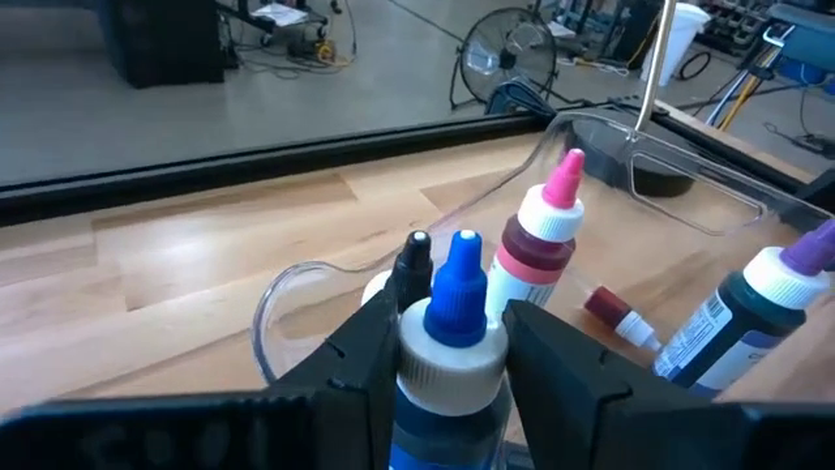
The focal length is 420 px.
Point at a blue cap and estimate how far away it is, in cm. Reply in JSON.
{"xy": [455, 282], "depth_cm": 8.7}
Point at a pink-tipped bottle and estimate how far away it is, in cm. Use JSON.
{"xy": [542, 242], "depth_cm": 19.5}
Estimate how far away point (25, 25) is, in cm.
218.3
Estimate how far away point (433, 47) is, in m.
3.057
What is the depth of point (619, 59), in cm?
337.2
